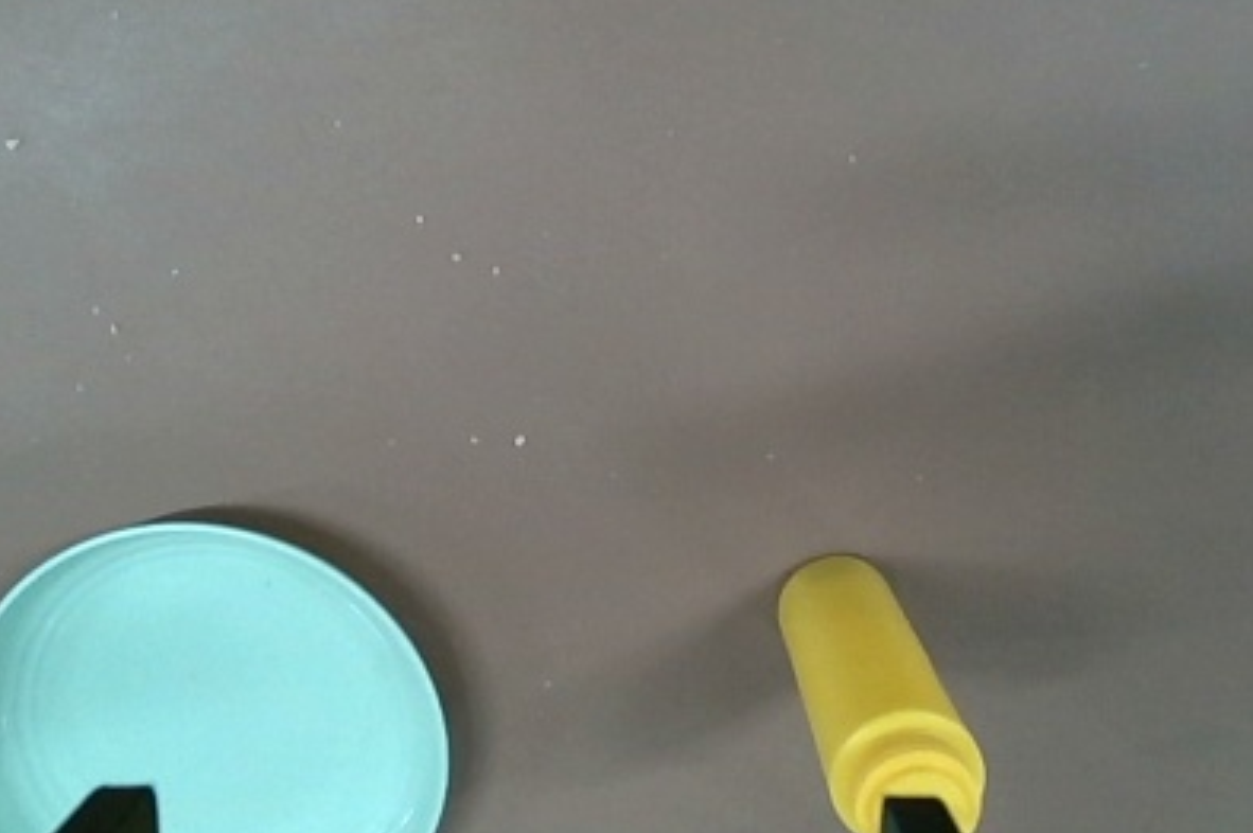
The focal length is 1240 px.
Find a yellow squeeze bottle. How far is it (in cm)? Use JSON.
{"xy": [882, 716], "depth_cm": 38.1}
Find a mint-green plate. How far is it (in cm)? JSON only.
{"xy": [205, 666], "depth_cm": 51.0}
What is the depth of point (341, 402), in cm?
48.9
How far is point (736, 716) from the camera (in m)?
0.520
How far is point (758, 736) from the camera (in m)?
0.522
